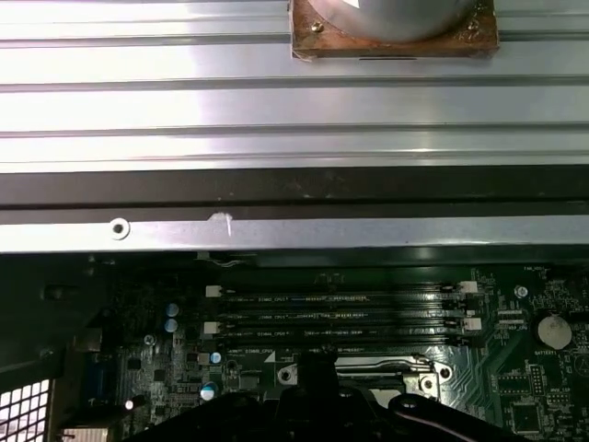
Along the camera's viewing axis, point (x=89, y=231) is 8.2 centimetres out.
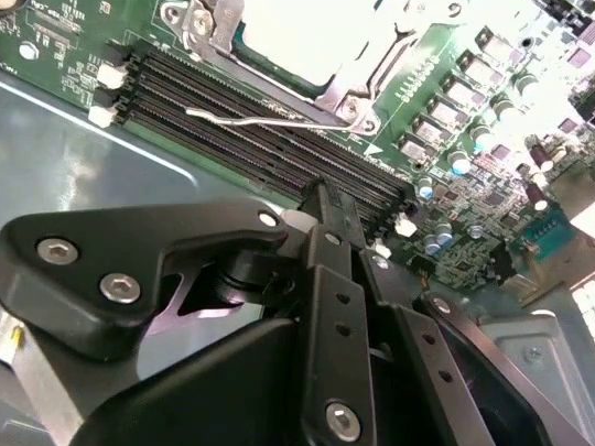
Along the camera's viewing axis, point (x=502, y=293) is 23.6 centimetres out.
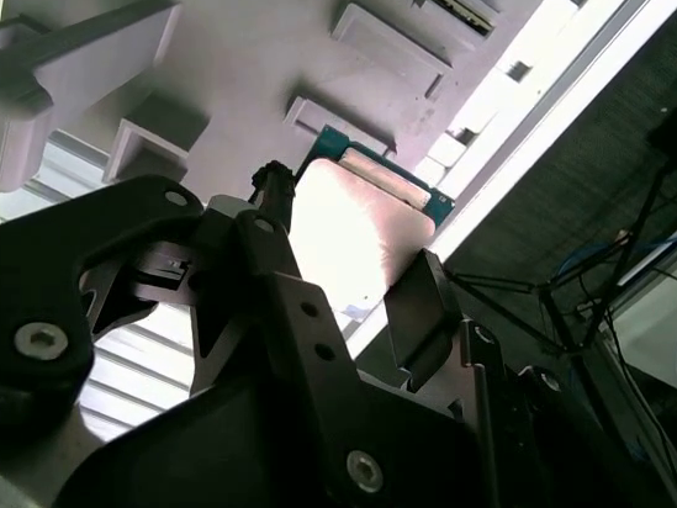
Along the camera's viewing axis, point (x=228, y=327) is 9.9 centimetres out.
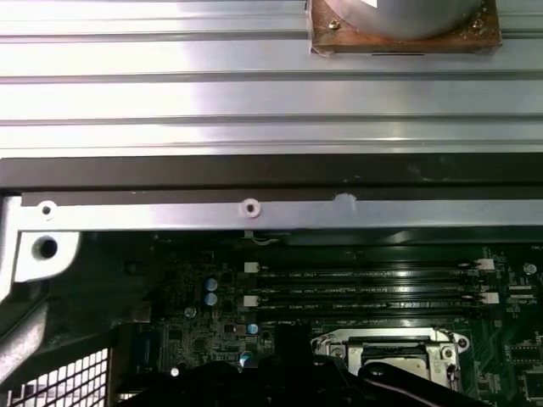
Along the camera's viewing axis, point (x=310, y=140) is 27.0 centimetres out.
